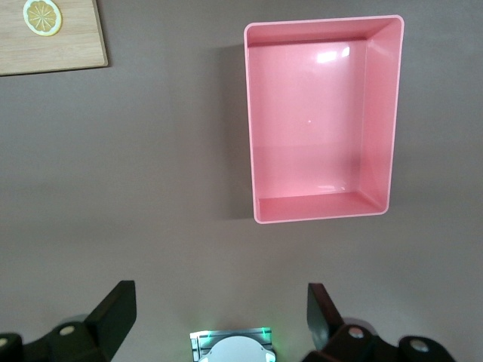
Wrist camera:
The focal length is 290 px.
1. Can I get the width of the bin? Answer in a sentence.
I'd estimate 258 millimetres.
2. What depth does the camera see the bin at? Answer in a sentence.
Its depth is about 570 millimetres.
